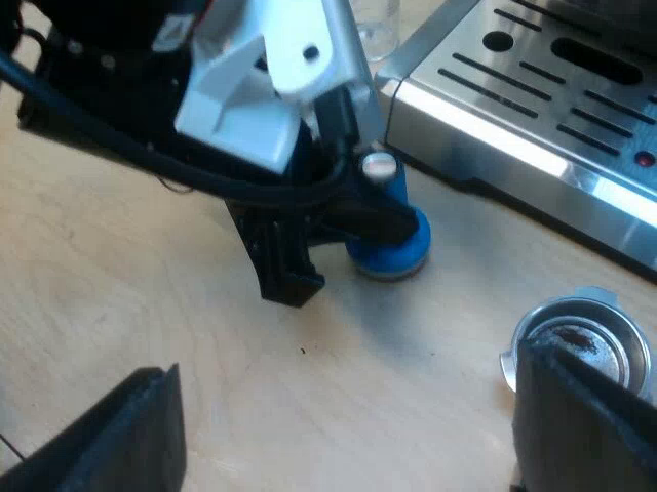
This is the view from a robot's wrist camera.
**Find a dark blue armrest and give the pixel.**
Not in the image

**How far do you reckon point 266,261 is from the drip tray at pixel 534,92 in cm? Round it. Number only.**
20

